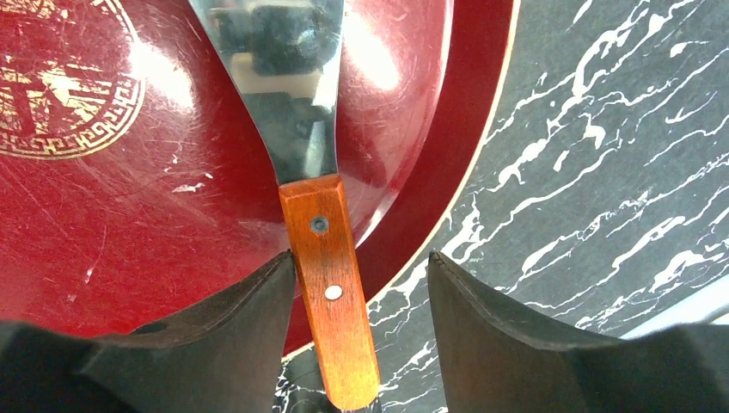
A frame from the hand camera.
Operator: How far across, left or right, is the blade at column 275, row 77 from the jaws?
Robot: Compared with the fingertips, the blade at column 275, row 77 sits off to the side by 20 mm to the left.
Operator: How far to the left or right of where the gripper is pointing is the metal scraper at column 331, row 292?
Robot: The left/right displacement of the metal scraper at column 331, row 292 relative to the tool tip is 6 mm to the left.
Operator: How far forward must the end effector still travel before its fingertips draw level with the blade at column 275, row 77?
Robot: The gripper's remaining advance to be level with the blade at column 275, row 77 is 26 mm.
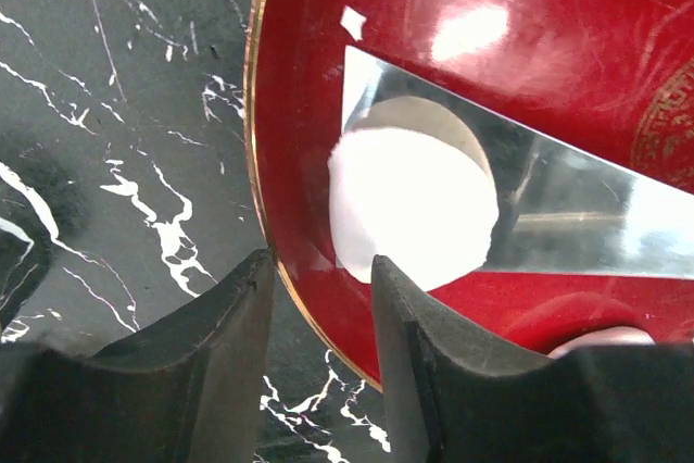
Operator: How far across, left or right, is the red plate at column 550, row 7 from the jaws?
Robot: Compared with the fingertips, the red plate sits off to the side by 62 mm to the right.
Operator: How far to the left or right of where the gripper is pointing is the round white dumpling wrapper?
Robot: The left/right displacement of the round white dumpling wrapper relative to the tool tip is 28 mm to the right.
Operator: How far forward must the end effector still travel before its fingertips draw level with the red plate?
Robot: The gripper's remaining advance to be level with the red plate is 39 mm.
